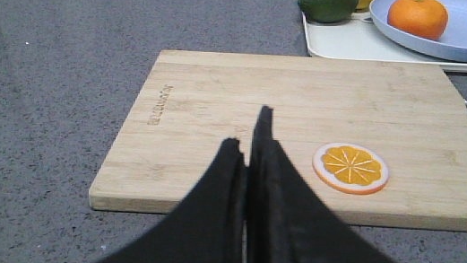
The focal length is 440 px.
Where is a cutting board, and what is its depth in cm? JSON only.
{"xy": [453, 180], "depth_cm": 34.2}
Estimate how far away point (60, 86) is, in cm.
47.2
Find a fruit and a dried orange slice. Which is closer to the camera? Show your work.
Fruit: pixel (329, 0), depth ≈ 62.5 cm
Dried orange slice: pixel (349, 167), depth ≈ 34.5 cm
Depths: 34.5 < 62.5
Answer: dried orange slice
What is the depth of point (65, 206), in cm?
32.4
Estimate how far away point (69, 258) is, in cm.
28.4
